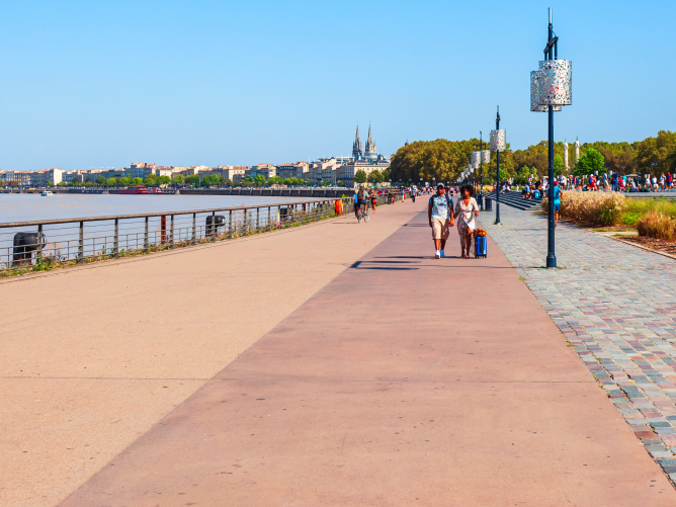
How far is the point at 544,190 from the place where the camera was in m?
60.9

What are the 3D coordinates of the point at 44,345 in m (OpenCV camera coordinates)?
(-2.80, 0.87, 8.34)

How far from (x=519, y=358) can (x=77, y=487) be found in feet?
13.7

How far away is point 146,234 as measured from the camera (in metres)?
21.2

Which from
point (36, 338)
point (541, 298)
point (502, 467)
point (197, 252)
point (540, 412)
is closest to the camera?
point (502, 467)

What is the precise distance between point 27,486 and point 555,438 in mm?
2906

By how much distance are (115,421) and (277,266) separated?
1122 cm

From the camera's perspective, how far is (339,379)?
6.65m

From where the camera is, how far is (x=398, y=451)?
4.86 m

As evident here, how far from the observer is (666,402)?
5.90m

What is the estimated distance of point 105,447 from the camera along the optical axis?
502 cm

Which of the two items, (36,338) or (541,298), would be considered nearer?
(36,338)

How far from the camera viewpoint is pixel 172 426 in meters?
5.45

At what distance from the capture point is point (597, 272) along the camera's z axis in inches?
577

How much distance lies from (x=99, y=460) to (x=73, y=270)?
12.4 m

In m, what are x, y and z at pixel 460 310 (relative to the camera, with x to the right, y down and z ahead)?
(1.49, 0.68, 10.36)

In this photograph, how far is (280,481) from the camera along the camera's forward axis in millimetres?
4405

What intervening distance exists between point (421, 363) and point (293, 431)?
2196 millimetres

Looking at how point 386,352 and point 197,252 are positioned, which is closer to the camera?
point 386,352

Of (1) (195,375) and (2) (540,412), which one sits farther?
(1) (195,375)

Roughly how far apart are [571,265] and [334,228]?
709 inches

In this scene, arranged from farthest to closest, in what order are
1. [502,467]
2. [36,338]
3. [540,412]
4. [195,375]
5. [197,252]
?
1. [197,252]
2. [36,338]
3. [195,375]
4. [540,412]
5. [502,467]

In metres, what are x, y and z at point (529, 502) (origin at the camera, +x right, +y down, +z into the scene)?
(0.91, 1.17, 4.09)
